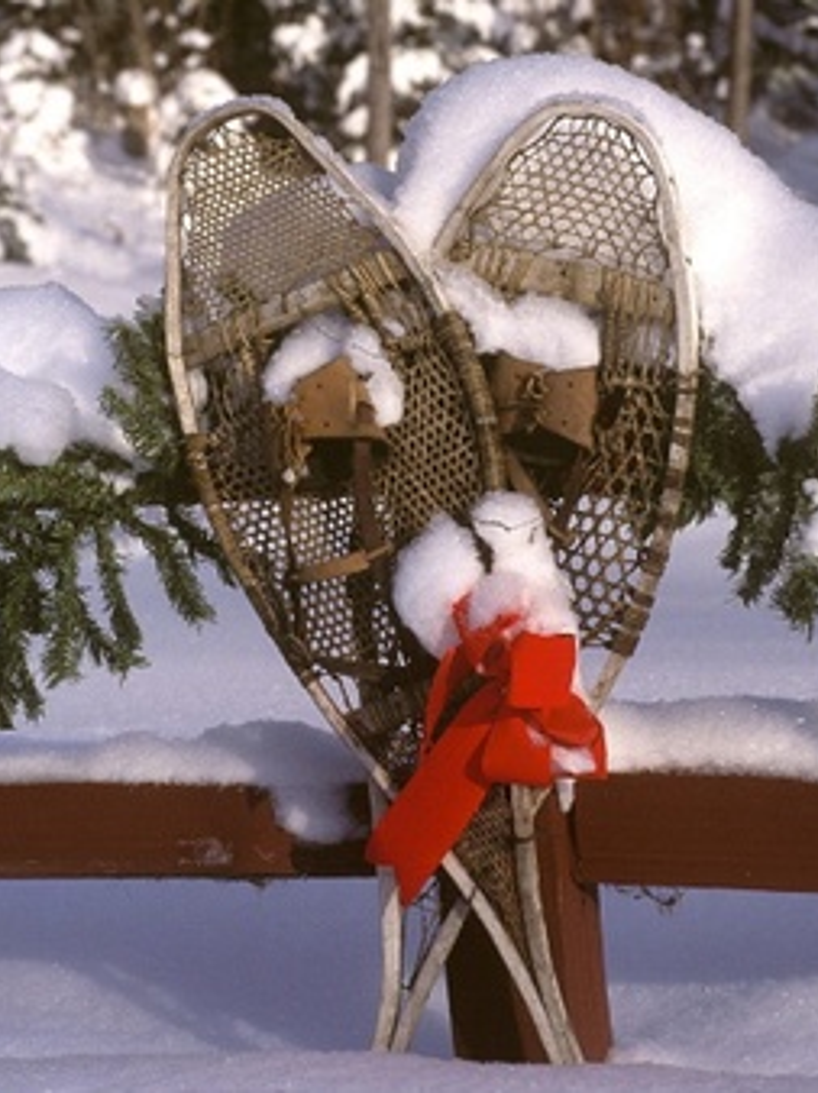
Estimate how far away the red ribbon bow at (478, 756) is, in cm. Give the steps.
Endpoints: (515, 613), (408, 905)
Physical size ≈ 35.3 cm
Apparent size = √((515 - 408)² + (905 - 613)²) = 311 px
Focal length ≈ 2130 px
Depth = focal length · physical size / apparent size = 2130 · 35.3 / 311 = 241.8 cm
